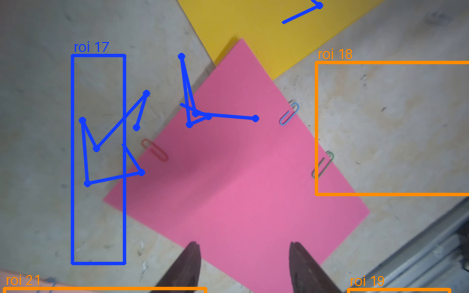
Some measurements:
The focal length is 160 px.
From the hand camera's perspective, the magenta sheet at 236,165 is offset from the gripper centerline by 2.0 cm up.
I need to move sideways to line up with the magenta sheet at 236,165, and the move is 0.4 cm to the left.
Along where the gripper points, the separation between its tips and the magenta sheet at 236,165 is 5.6 cm.
